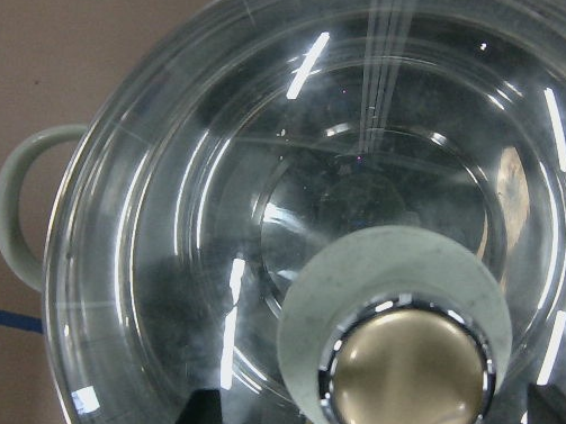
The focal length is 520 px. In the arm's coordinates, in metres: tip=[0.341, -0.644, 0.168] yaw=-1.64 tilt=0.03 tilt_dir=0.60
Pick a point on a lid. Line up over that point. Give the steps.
Lid: at (431, 91)
Spot straight below the gripper: (370, 398)
Offset right in the picture: about 0.035 m
Offset up in the picture: about 0.105 m
Picture right, in the arm's axes = (cos(yaw), sin(yaw)) = (cos(-1.64), sin(-1.64)) = (-0.069, -0.998)
Picture up, in the arm's axes = (-sin(yaw), cos(yaw)) = (0.998, -0.069)
Move = offset right * picture right + offset up * picture up = 0.035 * (-0.069, -0.998) + 0.105 * (0.998, -0.069) = (0.102, -0.042) m
New position = tip + move = (0.341, -0.644) + (0.102, -0.042) = (0.443, -0.686) m
Distance to move = sqrt(0.102^2 + (-0.042)^2) = 0.110 m
Lined up before the move (within 0.02 m)? 0.110 >= 0.02, so no
